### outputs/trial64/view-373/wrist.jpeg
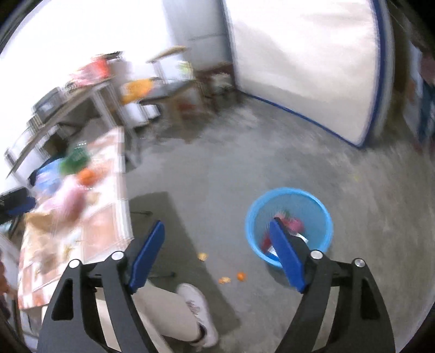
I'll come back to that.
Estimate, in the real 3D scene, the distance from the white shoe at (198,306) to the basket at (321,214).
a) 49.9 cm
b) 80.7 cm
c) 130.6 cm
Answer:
a
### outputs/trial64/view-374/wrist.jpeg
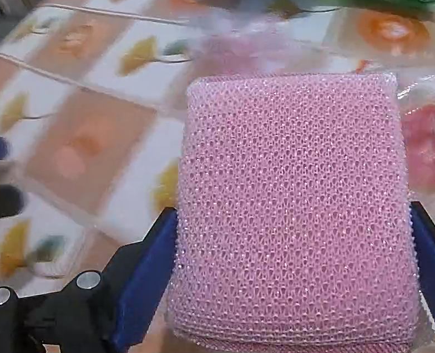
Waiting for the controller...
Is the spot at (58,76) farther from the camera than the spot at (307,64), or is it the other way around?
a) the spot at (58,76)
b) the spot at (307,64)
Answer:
a
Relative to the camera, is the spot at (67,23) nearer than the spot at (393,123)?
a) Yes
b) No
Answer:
b
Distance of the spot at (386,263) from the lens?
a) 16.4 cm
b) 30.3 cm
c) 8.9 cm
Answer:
c
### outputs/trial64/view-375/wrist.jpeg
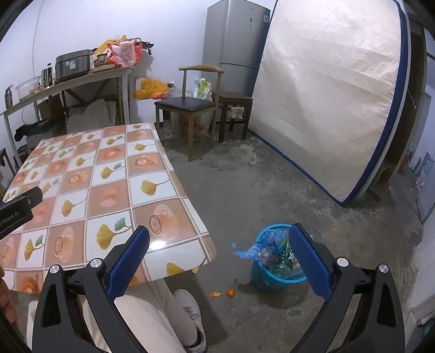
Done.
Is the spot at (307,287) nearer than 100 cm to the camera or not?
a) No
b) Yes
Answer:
b
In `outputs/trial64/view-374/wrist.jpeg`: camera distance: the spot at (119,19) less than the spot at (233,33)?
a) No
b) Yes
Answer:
a
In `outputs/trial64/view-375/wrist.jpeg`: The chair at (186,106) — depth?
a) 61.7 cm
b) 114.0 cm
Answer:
b
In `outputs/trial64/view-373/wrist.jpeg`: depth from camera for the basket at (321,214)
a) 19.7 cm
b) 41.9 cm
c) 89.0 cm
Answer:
b
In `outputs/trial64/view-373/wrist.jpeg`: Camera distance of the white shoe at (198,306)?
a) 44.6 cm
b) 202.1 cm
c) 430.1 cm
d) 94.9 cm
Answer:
a
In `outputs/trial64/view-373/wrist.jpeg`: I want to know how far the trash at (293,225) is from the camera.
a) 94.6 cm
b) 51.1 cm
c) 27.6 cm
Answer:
b
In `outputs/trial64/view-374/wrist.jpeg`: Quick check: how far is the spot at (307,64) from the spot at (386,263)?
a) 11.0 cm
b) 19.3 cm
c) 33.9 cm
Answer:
b
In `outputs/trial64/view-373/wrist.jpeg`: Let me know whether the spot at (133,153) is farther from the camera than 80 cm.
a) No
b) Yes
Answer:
b
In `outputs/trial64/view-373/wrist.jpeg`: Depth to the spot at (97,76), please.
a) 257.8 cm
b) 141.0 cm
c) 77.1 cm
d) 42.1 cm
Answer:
c
